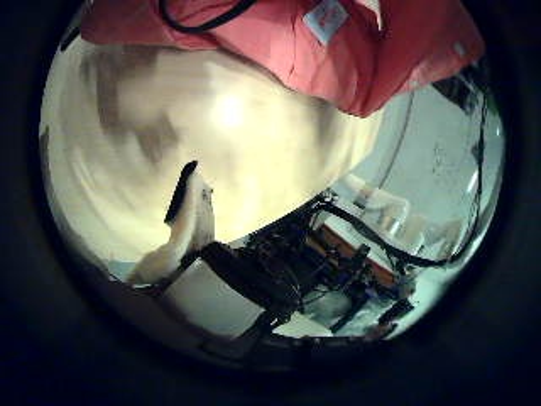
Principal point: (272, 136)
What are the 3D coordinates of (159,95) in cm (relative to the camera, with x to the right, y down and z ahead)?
(-8.6, -3.2, 7.4)

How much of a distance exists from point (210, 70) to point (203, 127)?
0.162 feet

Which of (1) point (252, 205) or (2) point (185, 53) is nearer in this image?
(2) point (185, 53)

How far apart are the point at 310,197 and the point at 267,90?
27.7 centimetres

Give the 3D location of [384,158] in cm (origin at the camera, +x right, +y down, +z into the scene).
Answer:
(96.8, 18.3, 86.7)

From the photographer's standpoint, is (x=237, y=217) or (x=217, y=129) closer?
(x=217, y=129)

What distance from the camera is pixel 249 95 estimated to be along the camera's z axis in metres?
0.119

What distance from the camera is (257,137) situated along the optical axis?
0.142 metres

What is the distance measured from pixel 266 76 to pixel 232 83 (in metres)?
0.036

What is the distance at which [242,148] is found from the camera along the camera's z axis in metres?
0.135

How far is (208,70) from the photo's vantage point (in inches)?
3.53

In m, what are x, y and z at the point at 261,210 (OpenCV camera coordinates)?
(-0.019, 0.124, 0.196)

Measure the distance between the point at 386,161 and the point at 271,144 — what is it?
1.226 meters

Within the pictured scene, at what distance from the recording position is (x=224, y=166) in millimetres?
130

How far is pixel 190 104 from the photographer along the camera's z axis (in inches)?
3.58

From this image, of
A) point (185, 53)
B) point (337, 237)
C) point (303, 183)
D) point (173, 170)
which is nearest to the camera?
point (185, 53)

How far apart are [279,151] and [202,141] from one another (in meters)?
0.099

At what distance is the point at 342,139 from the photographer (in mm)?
287

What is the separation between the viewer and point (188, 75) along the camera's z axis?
0.082m

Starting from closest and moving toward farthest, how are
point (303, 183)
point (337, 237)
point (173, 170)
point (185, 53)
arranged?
point (185, 53) < point (173, 170) < point (303, 183) < point (337, 237)

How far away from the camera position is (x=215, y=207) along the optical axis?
0.140 metres

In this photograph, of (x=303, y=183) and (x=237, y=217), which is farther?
(x=303, y=183)

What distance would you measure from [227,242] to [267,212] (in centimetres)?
9.5
